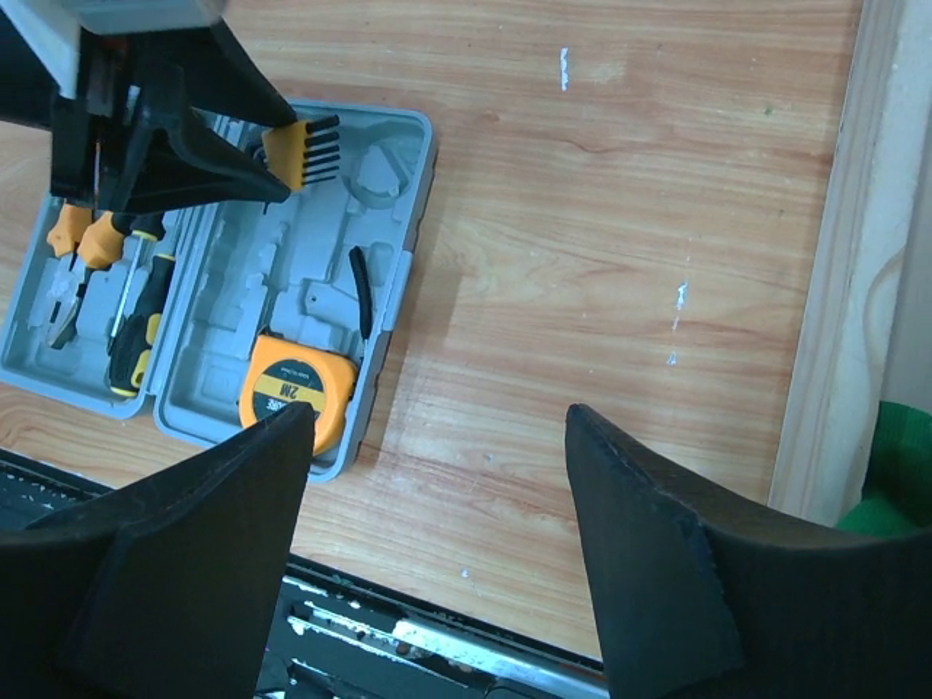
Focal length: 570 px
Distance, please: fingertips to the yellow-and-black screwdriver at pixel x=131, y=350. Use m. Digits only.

0.248

